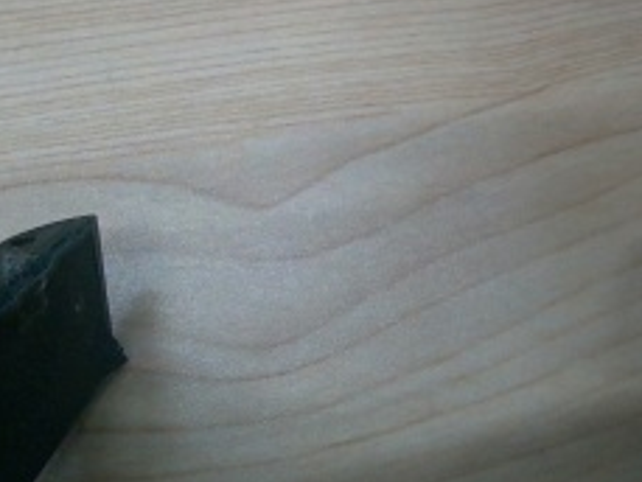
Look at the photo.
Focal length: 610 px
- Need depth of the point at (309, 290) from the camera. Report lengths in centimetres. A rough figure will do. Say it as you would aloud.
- Eleven centimetres
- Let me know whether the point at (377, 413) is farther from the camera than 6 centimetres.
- Yes
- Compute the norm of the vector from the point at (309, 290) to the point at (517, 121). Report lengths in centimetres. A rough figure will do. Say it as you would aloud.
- Five centimetres
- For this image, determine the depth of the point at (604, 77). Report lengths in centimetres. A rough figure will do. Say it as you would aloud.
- Thirteen centimetres
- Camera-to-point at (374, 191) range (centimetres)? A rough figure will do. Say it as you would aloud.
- Twelve centimetres
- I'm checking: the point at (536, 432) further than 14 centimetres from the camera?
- No
